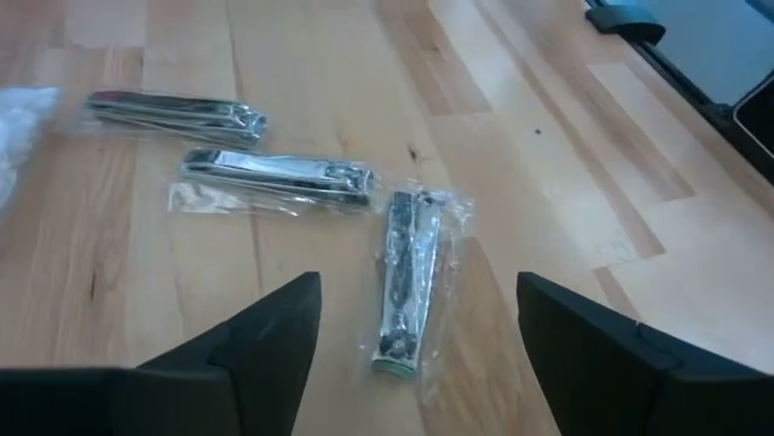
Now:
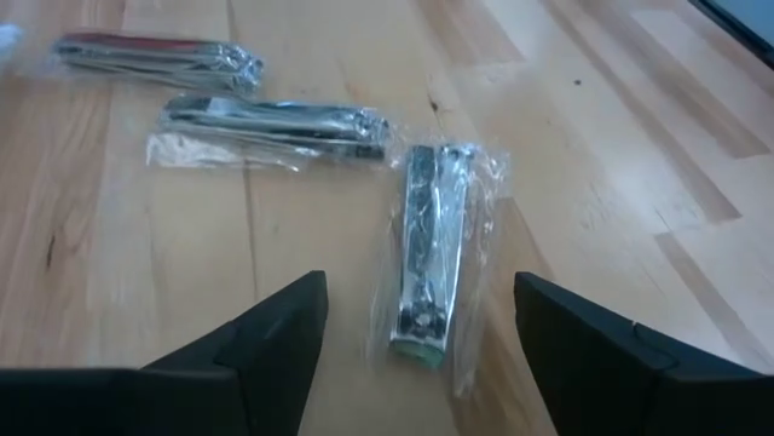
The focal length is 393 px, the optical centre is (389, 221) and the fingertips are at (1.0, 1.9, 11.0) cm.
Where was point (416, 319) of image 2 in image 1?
[393, 343]
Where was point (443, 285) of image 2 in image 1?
[415, 315]
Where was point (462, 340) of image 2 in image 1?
[430, 360]
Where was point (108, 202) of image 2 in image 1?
[138, 244]
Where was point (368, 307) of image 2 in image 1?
[354, 335]
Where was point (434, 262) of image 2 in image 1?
[409, 295]
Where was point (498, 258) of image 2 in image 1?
[462, 291]
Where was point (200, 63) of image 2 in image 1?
[212, 120]
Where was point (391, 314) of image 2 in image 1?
[373, 339]
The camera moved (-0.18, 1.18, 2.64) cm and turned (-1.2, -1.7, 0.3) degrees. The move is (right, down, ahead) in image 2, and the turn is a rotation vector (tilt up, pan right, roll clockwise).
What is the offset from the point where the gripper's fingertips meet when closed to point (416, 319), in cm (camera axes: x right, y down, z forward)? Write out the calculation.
Same point in image 1: (393, 343)
Lens distortion: small, but the parallax is too slight for a reliable depth
Estimated depth ≈ 10.1 cm
Right of the camera = (x − centre x) × depth / focal length = (416 − 389) × 10.1 / 393 = 0.7 cm
Down from the camera = (y − centre y) × depth / focal length = (319 − 221) × 10.1 / 393 = 2.5 cm
From the fingertips = (right, down, depth) − fingertips = (0.7, 2.5, 10.1) − (1.0, 1.9, 11.0) = (-0.3, 0.6, -0.9) cm
Would the fingertips close on that exact spot? yes
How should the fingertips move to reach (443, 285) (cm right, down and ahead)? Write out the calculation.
Same point in image 1: (415, 315)
Lens distortion: small
With the camera's turn undone = (415, 315) rotated by (1.2, 1.7, -0.3) degrees = (427, 306)
Shift in y = 306 − 285 = 21 px
Pixels from centre = 306 − 221 = 85 px
Depth = (focal length × move down − pixels from centre × move ahead) / shift = (393 × 1.18 − 85 × 2.64) / 21 = (463.74 − 224.4) / 21 = 239.34 / 21 = 11.4 cm
Right of the camera = (x − centre x) × depth / focal length = (443 − 389) × 11.4 / 393 = 1.6 cm
Down from the camera = (y − centre y) × depth / focal length = (285 − 221) × 11.4 / 393 = 1.9 cm
From the fingertips = (right, down, depth) − fingertips = (1.6, 1.9, 11.4) − (1.0, 1.9, 11.0) = (0.6, 0.0, 0.4) cm
Would the fingertips close on that exact spot? yes
